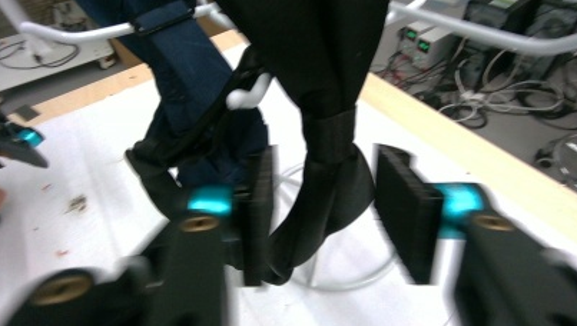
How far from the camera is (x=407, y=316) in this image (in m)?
0.23

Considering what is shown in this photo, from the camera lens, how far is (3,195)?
0.30 m

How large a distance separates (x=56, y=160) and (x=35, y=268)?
0.459 feet

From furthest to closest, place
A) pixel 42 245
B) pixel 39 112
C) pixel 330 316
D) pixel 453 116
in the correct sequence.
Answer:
pixel 453 116, pixel 39 112, pixel 42 245, pixel 330 316

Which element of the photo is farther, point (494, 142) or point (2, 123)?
point (494, 142)

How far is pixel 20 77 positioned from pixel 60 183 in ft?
5.88

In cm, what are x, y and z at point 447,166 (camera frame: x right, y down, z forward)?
(16.3, 0.4, 31.6)

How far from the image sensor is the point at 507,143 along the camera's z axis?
117.6cm

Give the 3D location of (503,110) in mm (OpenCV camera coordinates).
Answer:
(903, -220, 1282)

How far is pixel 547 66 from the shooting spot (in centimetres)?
127.1

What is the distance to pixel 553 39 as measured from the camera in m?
1.20

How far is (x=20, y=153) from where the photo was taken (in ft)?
0.80

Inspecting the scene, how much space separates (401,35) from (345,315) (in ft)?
5.26

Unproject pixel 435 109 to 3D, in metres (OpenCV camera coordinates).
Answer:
(0.633, -0.231, 1.318)

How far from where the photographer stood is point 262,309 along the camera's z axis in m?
0.24

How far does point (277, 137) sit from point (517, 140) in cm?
121.7

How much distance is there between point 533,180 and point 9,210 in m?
0.55

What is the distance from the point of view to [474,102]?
130.6cm

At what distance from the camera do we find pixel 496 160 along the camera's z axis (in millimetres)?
337

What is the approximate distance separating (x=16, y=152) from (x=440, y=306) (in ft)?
1.13

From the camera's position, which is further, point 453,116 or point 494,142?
point 453,116

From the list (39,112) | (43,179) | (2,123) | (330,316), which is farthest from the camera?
(39,112)

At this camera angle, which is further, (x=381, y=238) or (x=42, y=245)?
(x=42, y=245)
